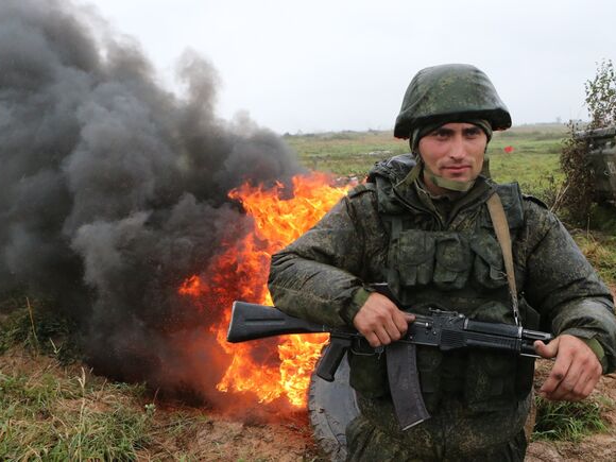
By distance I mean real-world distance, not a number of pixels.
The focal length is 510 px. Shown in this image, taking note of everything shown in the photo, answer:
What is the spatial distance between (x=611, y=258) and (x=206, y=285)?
585 cm

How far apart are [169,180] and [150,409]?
423cm

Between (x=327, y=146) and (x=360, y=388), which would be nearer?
(x=360, y=388)

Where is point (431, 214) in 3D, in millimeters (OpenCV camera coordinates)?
(469, -64, 1909)

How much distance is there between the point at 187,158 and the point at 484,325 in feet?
24.6

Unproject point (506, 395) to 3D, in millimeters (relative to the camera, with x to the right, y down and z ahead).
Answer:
(748, 622, 1890)

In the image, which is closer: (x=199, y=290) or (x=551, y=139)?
(x=199, y=290)

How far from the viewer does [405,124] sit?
6.51ft

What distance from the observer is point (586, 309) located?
5.44 ft

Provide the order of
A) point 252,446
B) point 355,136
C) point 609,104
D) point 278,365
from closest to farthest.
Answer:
point 252,446 → point 278,365 → point 609,104 → point 355,136

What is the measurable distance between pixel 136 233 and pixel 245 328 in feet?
14.9

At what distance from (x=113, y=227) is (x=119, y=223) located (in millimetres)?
108

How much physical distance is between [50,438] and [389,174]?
9.97 ft

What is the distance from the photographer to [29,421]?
148 inches

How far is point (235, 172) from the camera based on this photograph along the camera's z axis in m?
8.02

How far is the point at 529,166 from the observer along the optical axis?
22775 millimetres

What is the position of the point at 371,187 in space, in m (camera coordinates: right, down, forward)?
(0.25, -0.17, 2.00)

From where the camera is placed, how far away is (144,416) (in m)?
4.01

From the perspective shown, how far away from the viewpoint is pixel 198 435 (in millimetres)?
4023

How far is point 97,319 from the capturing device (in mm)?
5775

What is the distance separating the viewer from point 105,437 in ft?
11.8

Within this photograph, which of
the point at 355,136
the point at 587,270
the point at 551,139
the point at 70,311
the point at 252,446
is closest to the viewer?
the point at 587,270

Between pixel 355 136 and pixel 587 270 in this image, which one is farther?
pixel 355 136
